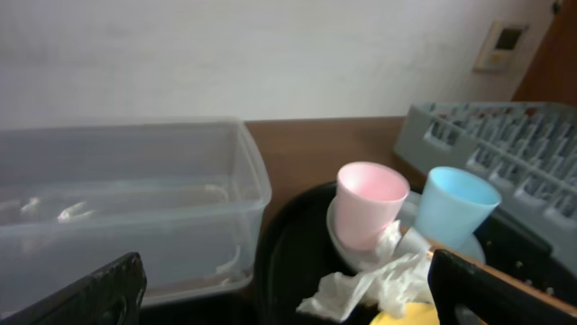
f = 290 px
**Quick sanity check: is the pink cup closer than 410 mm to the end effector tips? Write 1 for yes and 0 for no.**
1

